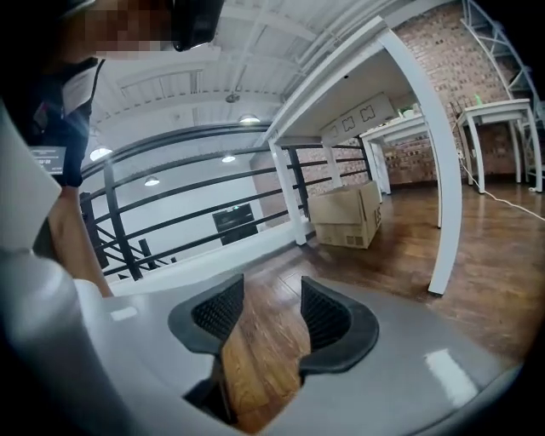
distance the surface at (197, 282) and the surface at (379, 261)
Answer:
Approximately 97 centimetres
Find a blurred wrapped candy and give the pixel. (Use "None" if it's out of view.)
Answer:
None
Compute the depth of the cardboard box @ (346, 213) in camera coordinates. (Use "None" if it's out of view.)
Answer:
Approximately 56 centimetres
